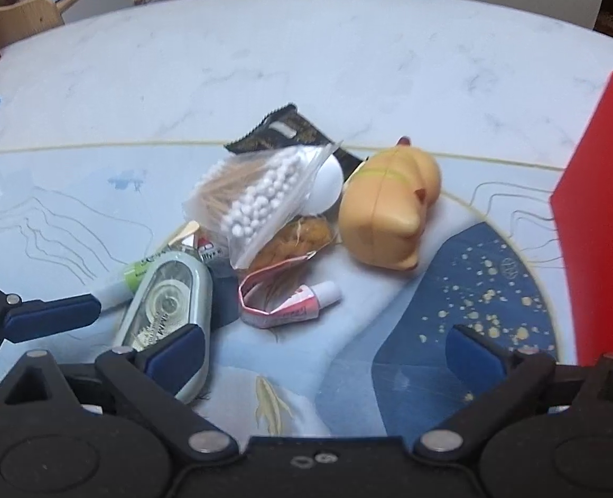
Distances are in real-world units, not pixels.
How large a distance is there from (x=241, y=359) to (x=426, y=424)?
9.8 centimetres

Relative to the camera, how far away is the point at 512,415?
0.06m

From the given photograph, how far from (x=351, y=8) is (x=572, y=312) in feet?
1.28

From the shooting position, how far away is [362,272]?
0.21 meters

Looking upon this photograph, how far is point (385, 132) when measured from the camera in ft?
0.89

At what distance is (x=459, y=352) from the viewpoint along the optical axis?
0.387ft

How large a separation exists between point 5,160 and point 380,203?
1.280 feet

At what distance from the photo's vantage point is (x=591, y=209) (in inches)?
6.69

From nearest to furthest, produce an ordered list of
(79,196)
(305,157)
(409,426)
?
(409,426) < (305,157) < (79,196)

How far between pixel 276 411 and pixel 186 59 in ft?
1.14

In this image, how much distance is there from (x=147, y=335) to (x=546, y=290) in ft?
0.71

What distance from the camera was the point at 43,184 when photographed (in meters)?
0.29

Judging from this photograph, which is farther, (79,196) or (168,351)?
(79,196)

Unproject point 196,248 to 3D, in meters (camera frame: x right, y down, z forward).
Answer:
(-0.058, 0.000, 0.201)

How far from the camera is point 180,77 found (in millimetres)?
343

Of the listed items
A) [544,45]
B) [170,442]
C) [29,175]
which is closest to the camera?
[170,442]

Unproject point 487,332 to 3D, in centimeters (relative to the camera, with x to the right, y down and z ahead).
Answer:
(9.4, 4.5, 18.8)

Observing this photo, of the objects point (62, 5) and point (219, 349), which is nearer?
point (219, 349)

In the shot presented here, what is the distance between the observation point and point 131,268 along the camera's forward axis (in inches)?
8.22

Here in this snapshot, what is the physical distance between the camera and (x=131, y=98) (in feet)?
1.10

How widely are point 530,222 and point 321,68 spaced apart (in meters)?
0.22

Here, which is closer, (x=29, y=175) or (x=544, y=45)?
(x=29, y=175)

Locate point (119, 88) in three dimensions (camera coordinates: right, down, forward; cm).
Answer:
(-19.7, -16.5, 35.3)
